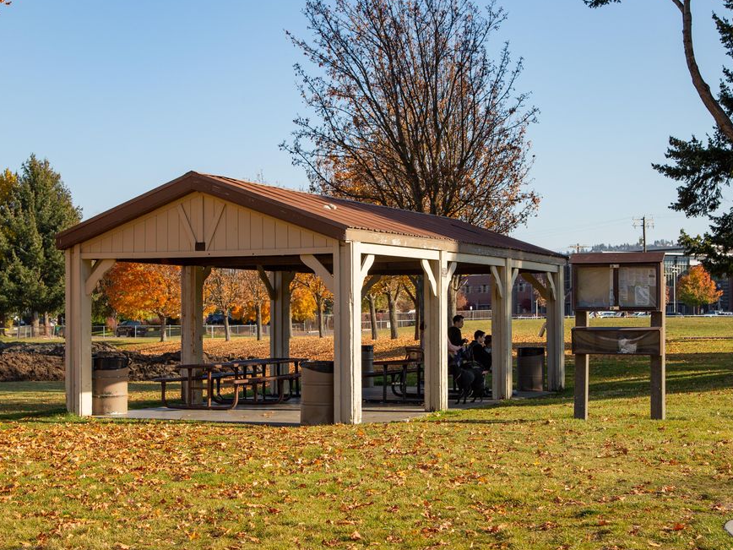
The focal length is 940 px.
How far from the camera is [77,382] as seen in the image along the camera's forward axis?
1576cm

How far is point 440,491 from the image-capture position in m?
8.80

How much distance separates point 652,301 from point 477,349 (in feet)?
20.9

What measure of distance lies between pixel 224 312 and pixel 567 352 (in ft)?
80.9

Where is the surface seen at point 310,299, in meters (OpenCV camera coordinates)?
(-3.35, 1.46, 56.05)

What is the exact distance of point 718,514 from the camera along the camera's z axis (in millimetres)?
7608

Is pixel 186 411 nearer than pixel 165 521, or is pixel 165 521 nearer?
pixel 165 521

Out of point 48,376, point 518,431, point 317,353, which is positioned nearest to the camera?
point 518,431

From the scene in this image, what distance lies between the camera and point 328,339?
48891mm

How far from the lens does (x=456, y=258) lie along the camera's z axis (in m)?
16.7

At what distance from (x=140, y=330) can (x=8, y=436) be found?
5683 cm

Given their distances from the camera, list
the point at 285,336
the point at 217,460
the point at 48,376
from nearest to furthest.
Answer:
1. the point at 217,460
2. the point at 285,336
3. the point at 48,376

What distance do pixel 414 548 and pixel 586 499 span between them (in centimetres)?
214

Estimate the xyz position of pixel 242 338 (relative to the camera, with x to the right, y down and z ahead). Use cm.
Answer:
(-750, 384, 5691)

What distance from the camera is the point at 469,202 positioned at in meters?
30.2

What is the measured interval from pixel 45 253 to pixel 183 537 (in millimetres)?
53019

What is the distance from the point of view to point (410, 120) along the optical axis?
96.7 ft

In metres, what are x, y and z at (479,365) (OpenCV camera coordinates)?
(2.21, 1.77, 18.44)

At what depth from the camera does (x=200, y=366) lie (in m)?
17.0

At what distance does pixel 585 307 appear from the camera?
13556 mm

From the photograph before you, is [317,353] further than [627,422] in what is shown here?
Yes

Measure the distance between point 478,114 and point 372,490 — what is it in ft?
74.1

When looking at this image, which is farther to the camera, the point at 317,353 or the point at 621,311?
the point at 317,353
